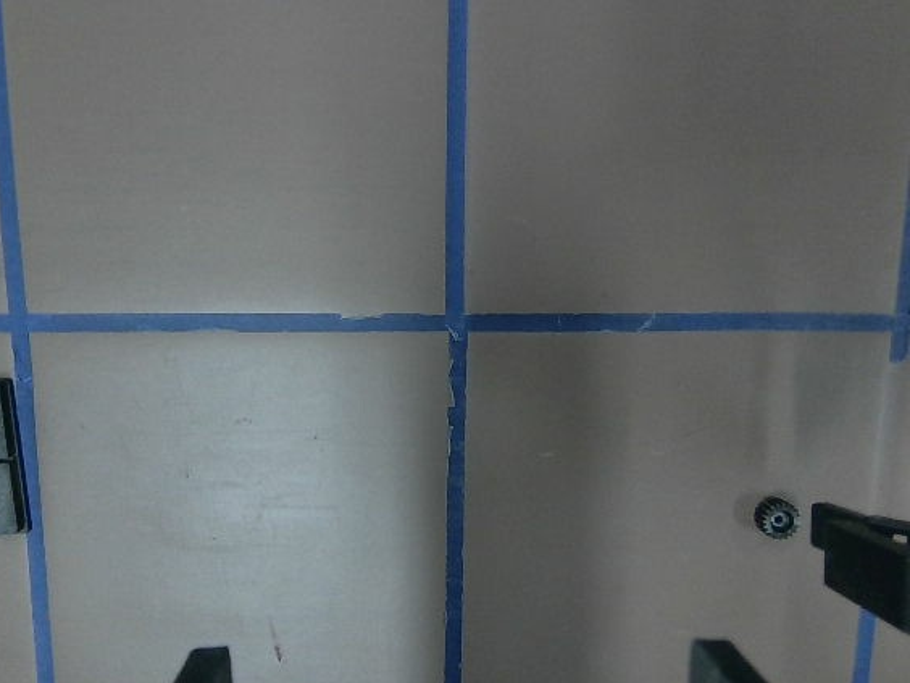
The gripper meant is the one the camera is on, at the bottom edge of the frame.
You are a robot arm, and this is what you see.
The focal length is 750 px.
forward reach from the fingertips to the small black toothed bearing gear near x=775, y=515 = 0.256 metres
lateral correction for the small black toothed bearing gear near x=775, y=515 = right
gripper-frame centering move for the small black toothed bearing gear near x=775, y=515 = right 0.196 metres, down 0.041 metres
